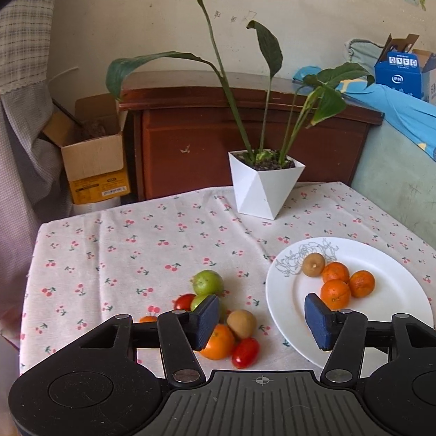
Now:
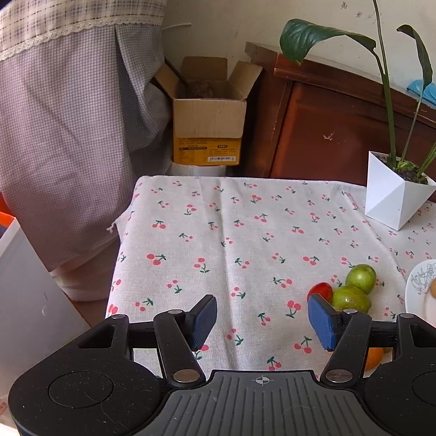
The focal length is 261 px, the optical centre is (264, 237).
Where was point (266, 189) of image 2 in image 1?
[139, 212]
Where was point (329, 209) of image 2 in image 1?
[199, 216]
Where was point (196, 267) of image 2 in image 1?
[76, 292]
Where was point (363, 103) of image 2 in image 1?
[210, 109]
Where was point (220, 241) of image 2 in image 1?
[95, 267]
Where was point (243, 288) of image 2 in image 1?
[110, 302]
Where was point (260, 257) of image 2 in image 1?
[126, 273]
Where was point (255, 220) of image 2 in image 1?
[126, 242]
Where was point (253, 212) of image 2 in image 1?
[125, 235]
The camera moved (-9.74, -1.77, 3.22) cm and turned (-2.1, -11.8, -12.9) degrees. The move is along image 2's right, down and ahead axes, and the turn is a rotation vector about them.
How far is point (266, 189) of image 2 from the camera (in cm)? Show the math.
Same point in image 1: (139, 212)
Lens distortion: too large to triangulate
Depth by eye ≈ 34.8 cm
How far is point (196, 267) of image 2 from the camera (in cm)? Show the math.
Same point in image 1: (76, 292)
Lens distortion: too large to triangulate
Depth by eye ≈ 22.6 cm
